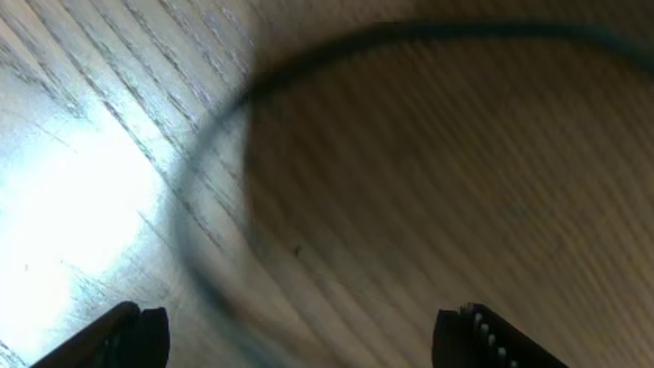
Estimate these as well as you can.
camera-to-spot at (24, 117) distance:
13 cm.
front-most of the spot at (124, 357), the spot at (220, 97):
The spot at (124, 357).
the spot at (325, 7) or the spot at (589, 164) in front:
The spot at (325, 7).
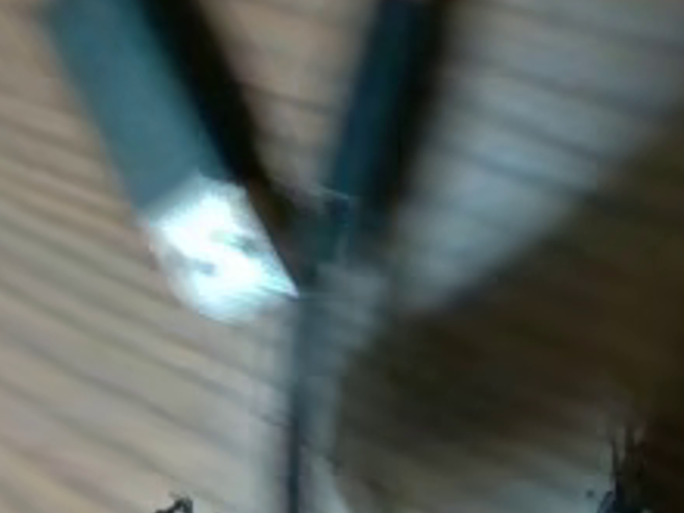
camera-to-spot at (312, 477) distance:
11 cm.
front-most of the spot at (244, 337), the spot at (443, 32):
The spot at (443, 32).
the spot at (424, 421) or the spot at (20, 169) in front:
The spot at (424, 421).
